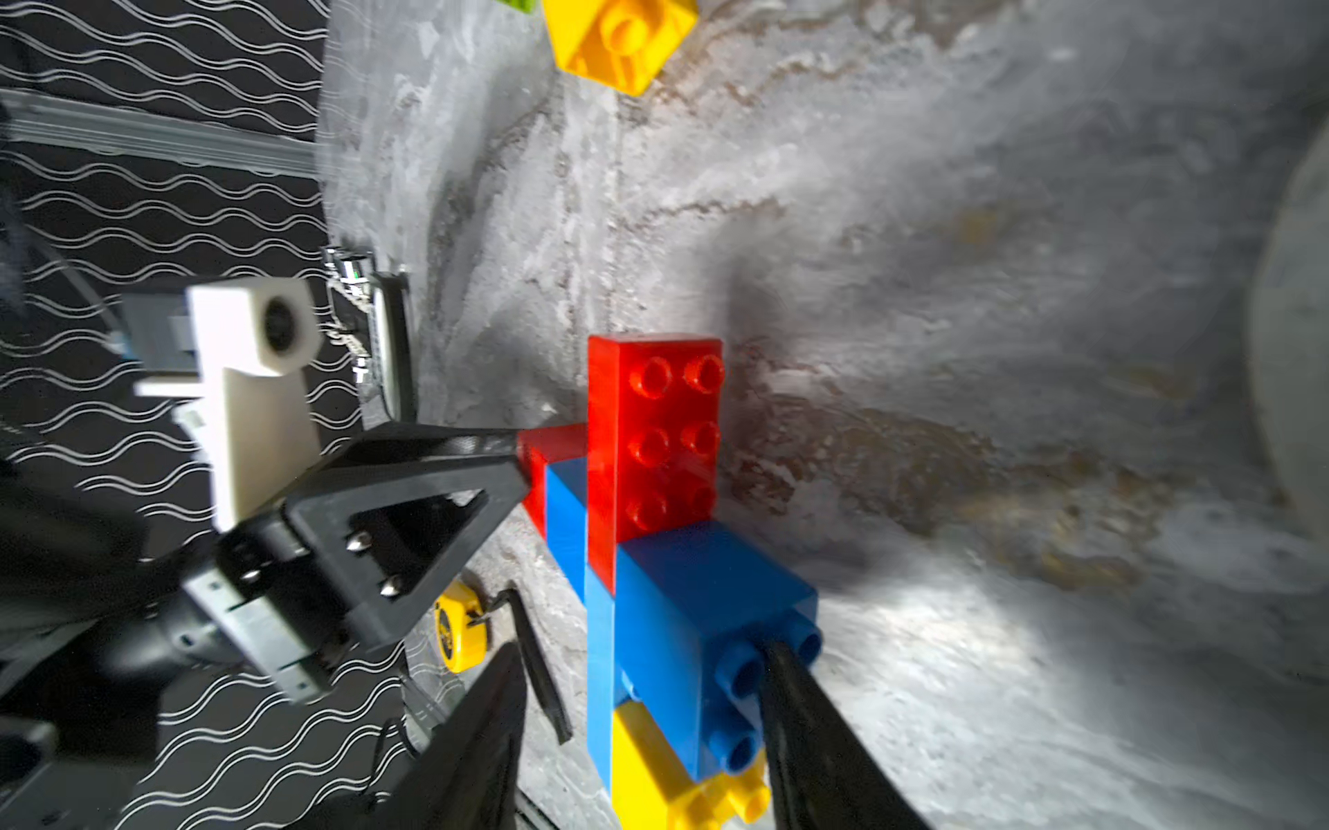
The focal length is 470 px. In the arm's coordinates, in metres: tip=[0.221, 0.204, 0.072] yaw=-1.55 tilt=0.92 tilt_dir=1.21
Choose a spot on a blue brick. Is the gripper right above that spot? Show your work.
Blue brick: pixel (689, 597)
Going straight down, the gripper lands at: (672, 657)
Offset right in the image: about 0.000 m
Offset up in the image: about 0.011 m
Image right, in the arm's axes = (cos(yaw), sin(yaw)) = (cos(-1.55), sin(-1.55)) = (0.021, -1.000)
Image up, in the arm's axes = (-sin(yaw), cos(yaw)) = (1.000, 0.021)
Move = offset right * image right + offset up * image up = 0.000 * (0.021, -1.000) + 0.011 * (1.000, 0.021) = (0.011, 0.000) m
Goal = tip + move = (0.221, 0.204) + (0.011, 0.000) = (0.232, 0.204) m
Distance to move = sqrt(0.011^2 + 0.000^2) = 0.011 m
Lined up (within 0.02 m)? 0.011 < 0.02, so yes
